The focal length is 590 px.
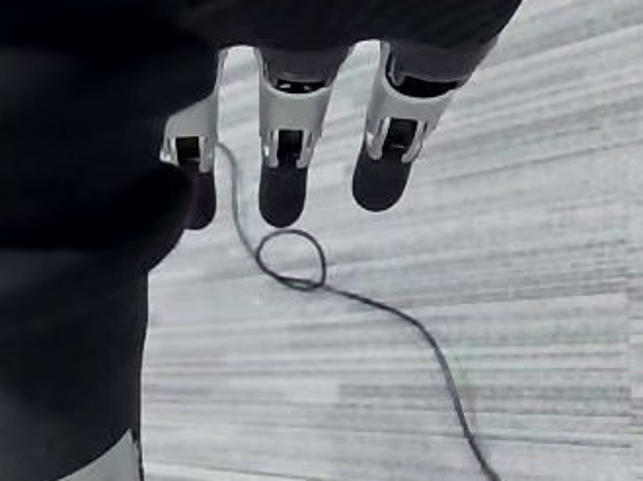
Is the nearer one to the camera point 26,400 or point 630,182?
point 26,400

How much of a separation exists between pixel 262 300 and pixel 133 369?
2.465 feet

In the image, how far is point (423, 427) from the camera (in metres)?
0.648

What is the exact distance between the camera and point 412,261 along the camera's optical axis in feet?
2.435

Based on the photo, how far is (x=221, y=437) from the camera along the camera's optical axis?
745mm

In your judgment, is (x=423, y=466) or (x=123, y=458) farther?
(x=423, y=466)

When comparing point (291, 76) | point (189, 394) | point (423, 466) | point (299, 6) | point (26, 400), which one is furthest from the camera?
point (189, 394)

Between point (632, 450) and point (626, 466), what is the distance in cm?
1.5

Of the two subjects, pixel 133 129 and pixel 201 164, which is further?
pixel 201 164

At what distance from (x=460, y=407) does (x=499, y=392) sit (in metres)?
0.042

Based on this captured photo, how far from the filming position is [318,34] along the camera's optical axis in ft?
0.266

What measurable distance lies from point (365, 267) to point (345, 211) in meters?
0.091

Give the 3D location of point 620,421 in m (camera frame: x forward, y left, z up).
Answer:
(0.579, -0.273, -0.170)

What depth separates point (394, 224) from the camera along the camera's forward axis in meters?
0.774

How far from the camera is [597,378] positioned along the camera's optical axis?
605 mm

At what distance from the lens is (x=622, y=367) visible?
60.1 centimetres

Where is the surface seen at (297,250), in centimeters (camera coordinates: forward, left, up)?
(82.6, 3.3, -1.4)

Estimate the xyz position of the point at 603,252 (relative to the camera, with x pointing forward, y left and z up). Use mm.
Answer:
(656, -280, -16)

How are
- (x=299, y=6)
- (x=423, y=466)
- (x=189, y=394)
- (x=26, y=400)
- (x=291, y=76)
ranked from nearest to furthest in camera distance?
(x=26, y=400) → (x=299, y=6) → (x=291, y=76) → (x=423, y=466) → (x=189, y=394)

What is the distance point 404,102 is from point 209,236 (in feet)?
2.597

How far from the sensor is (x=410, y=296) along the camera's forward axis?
72.4 cm

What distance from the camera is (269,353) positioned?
0.770m

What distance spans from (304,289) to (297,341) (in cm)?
7.4
